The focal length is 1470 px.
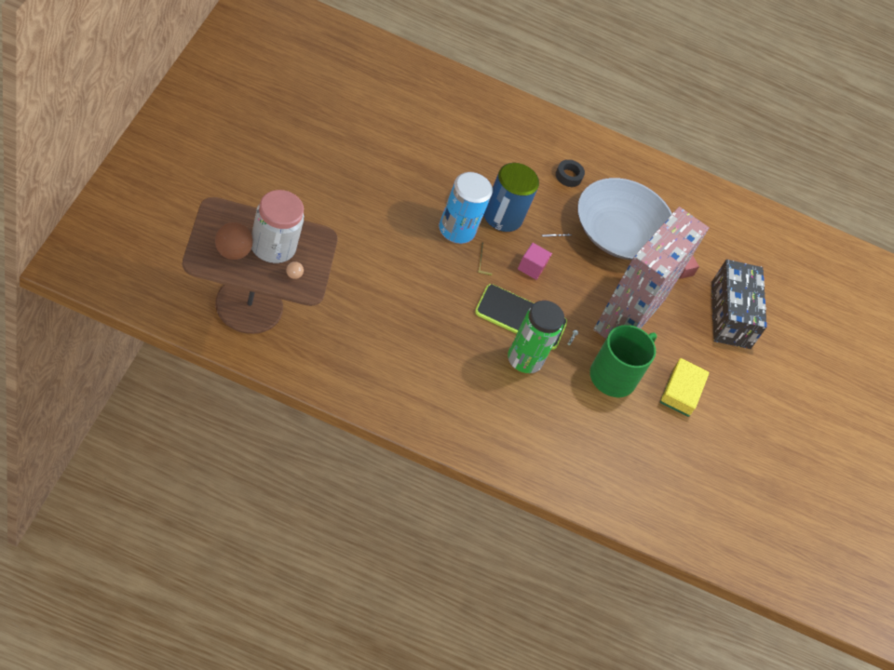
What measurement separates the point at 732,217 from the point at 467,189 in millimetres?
576

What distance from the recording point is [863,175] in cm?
432.8

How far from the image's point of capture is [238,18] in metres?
2.75

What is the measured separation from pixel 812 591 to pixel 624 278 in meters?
0.58

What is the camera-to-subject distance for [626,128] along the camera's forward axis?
13.785 feet

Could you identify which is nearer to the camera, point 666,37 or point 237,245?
point 237,245

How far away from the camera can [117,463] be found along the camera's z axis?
3229 millimetres

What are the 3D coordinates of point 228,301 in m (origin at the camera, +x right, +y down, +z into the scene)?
(-0.353, -0.055, 2.373)

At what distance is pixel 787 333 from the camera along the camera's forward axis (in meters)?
2.63

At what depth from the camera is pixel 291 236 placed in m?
2.21

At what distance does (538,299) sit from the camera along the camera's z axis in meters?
2.54

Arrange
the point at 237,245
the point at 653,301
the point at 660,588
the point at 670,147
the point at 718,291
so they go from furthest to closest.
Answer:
the point at 670,147 > the point at 660,588 > the point at 718,291 > the point at 653,301 > the point at 237,245

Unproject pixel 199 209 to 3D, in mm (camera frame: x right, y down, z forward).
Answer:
(-383, -194, 2277)

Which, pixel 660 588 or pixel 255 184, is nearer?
pixel 255 184

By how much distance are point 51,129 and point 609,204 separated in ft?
3.37

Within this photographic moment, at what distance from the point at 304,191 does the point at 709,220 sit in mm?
763

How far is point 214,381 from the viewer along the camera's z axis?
3.41 metres
